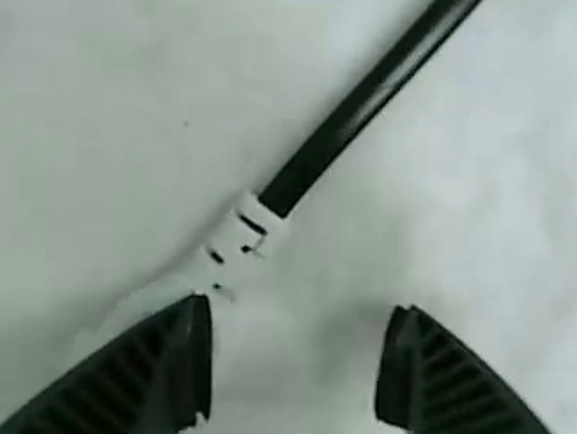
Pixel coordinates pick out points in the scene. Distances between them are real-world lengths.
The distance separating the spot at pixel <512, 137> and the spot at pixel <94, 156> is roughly 3 inches.
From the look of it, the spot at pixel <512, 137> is 5 inches from the camera.
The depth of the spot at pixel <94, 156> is 5 inches.
